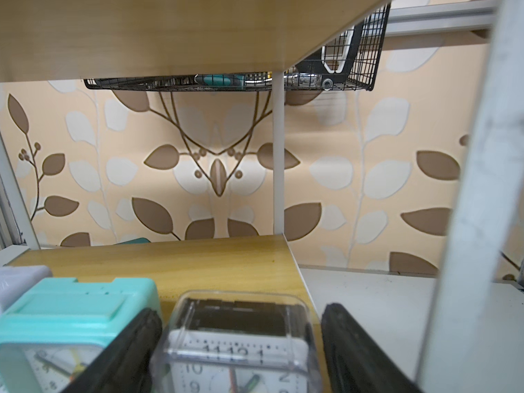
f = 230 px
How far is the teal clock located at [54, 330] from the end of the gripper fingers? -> Approx. 2.8 inches.
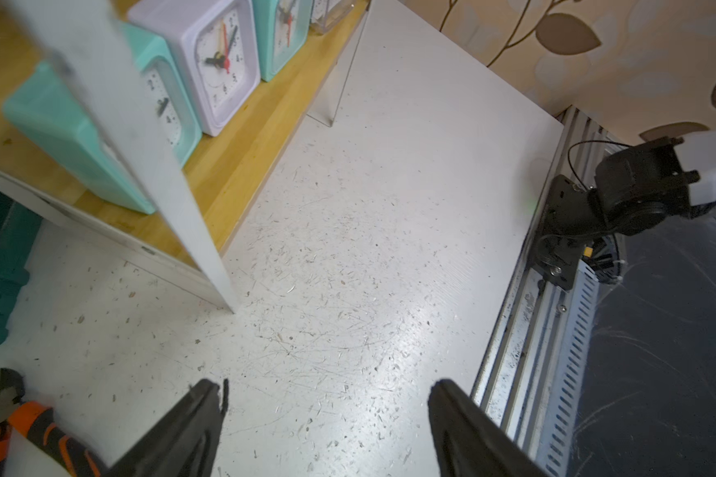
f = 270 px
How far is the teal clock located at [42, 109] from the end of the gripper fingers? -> Approx. 5.5 inches.
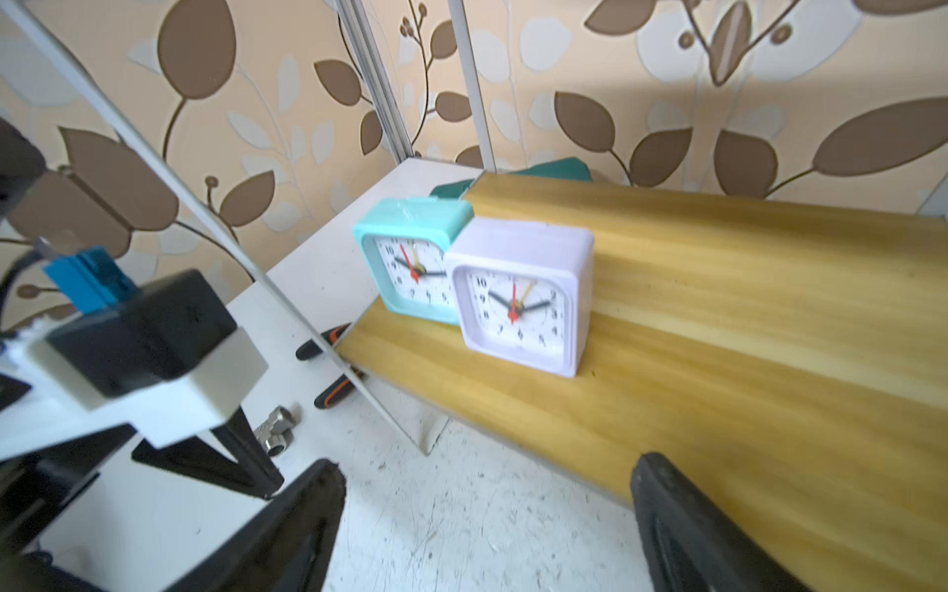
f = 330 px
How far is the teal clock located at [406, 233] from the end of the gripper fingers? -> Approx. 4.4 inches.
